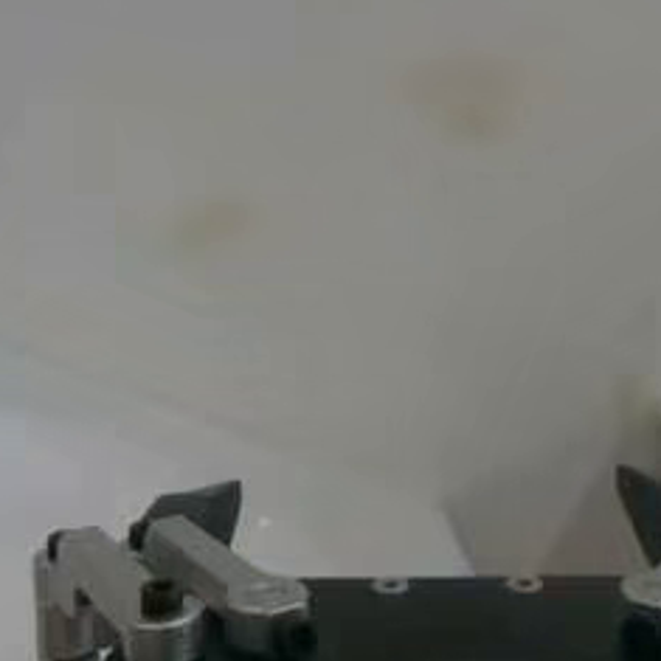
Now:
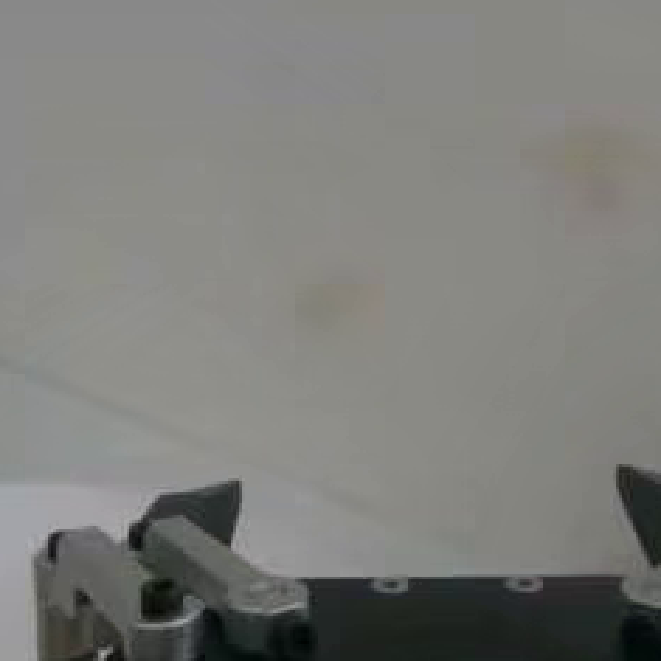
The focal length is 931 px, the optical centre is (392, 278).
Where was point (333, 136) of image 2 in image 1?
[207, 62]
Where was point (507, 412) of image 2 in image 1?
[381, 337]
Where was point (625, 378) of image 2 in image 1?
[495, 304]
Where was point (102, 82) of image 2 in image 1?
out of view
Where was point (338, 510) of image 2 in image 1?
[215, 433]
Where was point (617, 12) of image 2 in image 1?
out of view
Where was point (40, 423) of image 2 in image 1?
out of view
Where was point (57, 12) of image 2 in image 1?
out of view
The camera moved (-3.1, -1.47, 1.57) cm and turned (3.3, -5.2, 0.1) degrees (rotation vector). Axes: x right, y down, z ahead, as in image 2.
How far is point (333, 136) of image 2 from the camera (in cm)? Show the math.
Same point in image 1: (207, 62)
Lens distortion: small
With the camera's turn undone = (207, 62) rotated by (-3.3, 5.2, -0.1) degrees = (295, 121)
Disparity in x = 295 - 333 = -38 px
Pixels from centre = 295 - 392 = -97 px
Depth = (focal length * move right - pixels from centre * move ahead) / disparity = (931 * (-3.1) - (-97) * 1.57) / (-38) = (-2886.1 - (-152.29)) / (-38) = -2733.81 / (-38) = 71.9 cm
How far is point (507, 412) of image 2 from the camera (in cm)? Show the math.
Same point in image 1: (381, 337)
Lens distortion: small
With the camera's turn undone = (381, 337) rotated by (-3.3, 5.2, -0.1) degrees = (466, 391)
Disparity in x = 466 - 507 = -41 px
Pixels from centre = 466 - 392 = 74 px
Depth = (focal length * move right - pixels from centre * move ahead) / disparity = (931 * (-3.1) - 74 * 1.57) / (-41) = (-2886.1 - 116.18) / (-41) = -3002.28 / (-41) = 73.2 cm
